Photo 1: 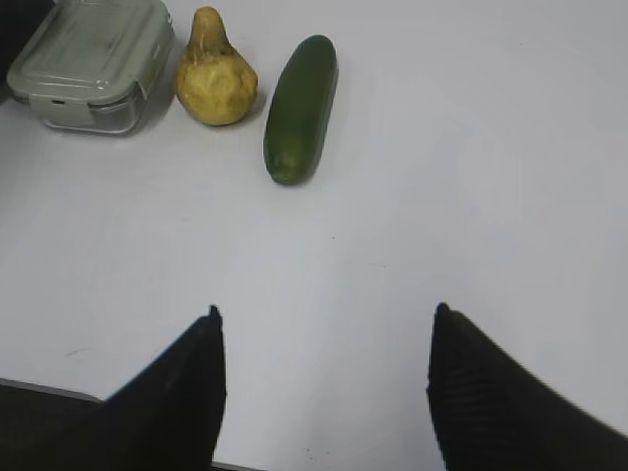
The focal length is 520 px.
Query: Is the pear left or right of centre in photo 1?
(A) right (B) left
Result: (B)
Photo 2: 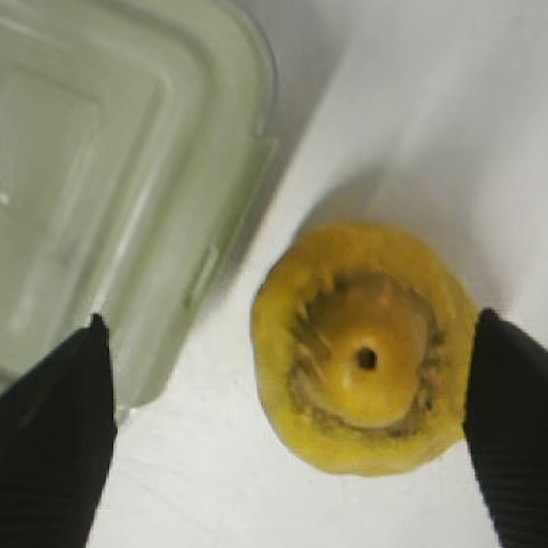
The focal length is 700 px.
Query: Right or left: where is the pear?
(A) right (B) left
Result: (A)
